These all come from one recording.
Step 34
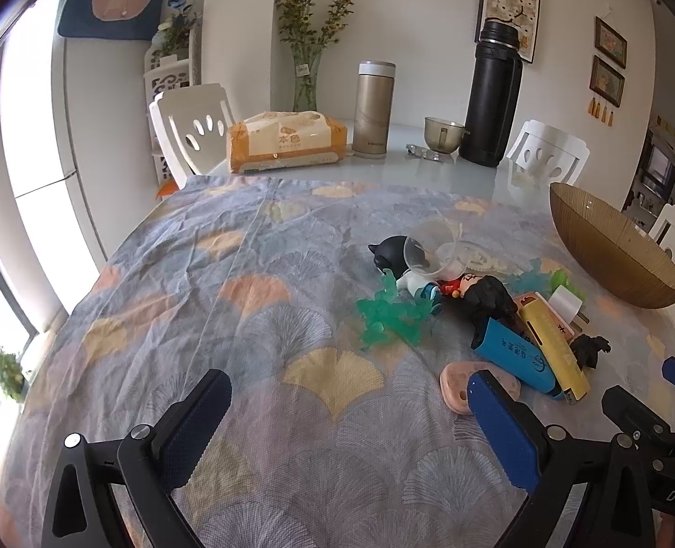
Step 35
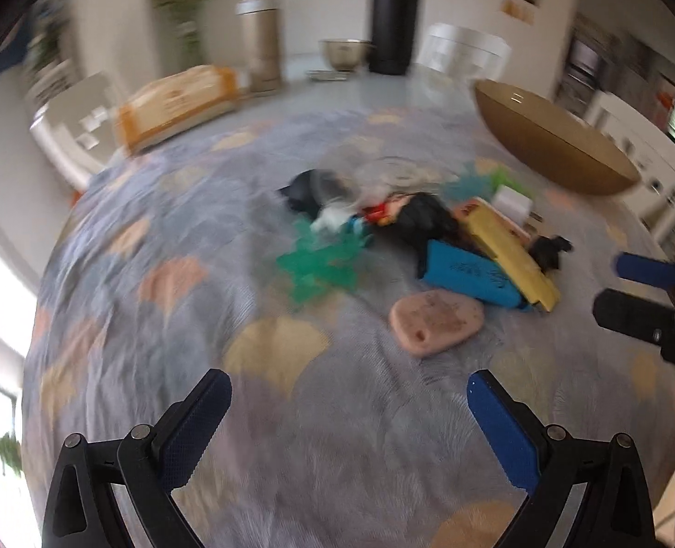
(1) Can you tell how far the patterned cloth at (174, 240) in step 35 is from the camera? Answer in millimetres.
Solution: 192
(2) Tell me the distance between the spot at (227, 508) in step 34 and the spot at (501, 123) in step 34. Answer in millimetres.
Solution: 760
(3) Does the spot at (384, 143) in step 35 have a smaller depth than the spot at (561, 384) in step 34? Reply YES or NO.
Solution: NO.
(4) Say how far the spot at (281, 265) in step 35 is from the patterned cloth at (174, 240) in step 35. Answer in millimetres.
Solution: 100
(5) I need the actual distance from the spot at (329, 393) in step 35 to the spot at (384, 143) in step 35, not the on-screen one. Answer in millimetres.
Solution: 258
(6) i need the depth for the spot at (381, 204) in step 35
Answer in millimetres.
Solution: 179
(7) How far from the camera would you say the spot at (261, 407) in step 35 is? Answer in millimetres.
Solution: 122
